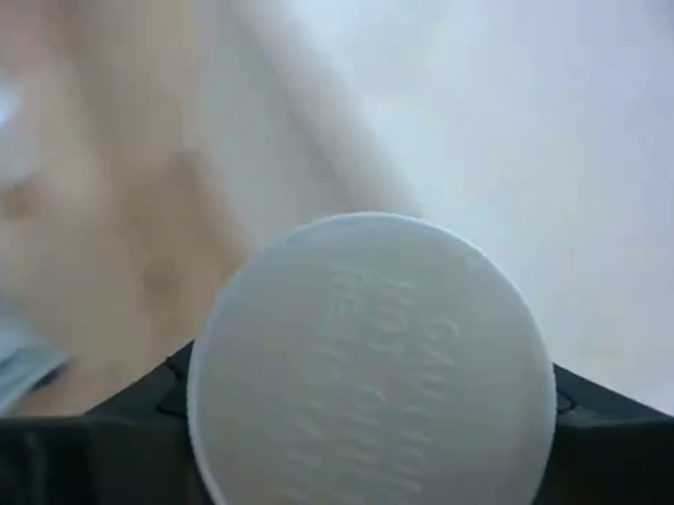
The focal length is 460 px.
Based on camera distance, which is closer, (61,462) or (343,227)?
(61,462)

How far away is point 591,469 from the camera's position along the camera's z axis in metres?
0.054

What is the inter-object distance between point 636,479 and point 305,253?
1.74 inches

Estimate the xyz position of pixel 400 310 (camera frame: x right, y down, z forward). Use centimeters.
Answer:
(0.8, 0.8, 6.1)

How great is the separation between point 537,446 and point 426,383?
1.6 cm

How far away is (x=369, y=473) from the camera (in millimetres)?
56

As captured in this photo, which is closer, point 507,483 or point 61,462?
point 61,462

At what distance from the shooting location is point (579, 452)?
0.056 m

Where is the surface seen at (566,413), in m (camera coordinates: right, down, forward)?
(0.031, 0.021, 0.063)

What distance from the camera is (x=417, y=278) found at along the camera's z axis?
6.3cm

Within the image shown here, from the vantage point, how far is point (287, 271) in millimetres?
62

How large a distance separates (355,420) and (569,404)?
0.031 m

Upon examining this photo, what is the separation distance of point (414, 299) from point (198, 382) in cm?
3.0

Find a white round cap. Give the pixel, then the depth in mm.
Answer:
(372, 368), 59 mm

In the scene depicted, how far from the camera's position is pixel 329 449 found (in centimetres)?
5.6

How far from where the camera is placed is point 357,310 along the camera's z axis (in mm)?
61

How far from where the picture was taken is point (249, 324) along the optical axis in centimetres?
6.0
